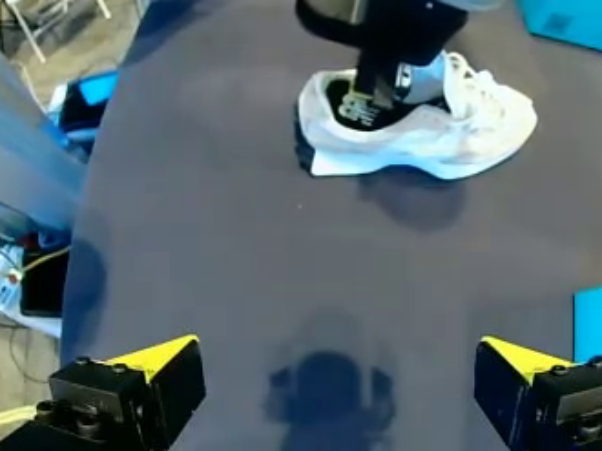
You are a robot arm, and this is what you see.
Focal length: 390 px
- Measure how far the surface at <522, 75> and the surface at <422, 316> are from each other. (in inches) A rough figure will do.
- About 15 in
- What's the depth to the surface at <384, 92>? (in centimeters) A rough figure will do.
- About 27 cm
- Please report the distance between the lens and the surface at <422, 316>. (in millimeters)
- About 394 mm
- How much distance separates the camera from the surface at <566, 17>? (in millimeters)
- About 418 mm
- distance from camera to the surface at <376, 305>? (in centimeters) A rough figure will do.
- About 40 cm
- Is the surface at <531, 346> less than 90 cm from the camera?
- Yes
